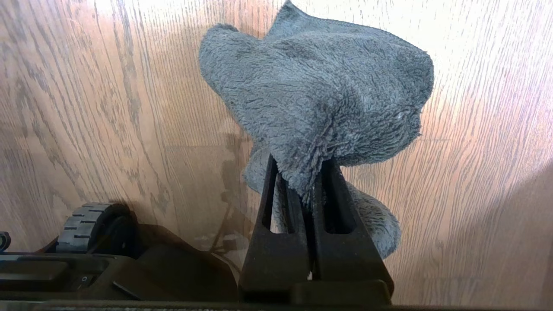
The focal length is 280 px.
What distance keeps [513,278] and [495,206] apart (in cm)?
18.4

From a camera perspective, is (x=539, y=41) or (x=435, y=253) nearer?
(x=539, y=41)

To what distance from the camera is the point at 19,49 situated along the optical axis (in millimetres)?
447

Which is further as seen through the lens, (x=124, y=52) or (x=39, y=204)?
(x=39, y=204)

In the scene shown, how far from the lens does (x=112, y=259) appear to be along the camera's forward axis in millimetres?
370

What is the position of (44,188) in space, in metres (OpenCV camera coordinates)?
(-0.460, 0.061, 0.539)

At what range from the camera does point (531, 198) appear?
1.594 feet

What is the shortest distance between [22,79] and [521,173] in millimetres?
855

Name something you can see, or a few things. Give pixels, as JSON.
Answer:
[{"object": "cloth", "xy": [319, 95]}]

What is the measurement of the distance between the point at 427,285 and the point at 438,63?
17.24 inches

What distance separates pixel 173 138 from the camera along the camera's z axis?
0.49m

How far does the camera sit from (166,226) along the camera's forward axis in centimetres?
55.9

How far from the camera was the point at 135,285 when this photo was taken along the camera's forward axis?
34.3 cm

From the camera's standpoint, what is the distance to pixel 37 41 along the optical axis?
0.44 metres

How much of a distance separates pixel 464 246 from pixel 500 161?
0.585 ft

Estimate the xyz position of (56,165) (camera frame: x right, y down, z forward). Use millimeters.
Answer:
(-421, 16, 520)

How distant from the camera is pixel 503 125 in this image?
437 millimetres
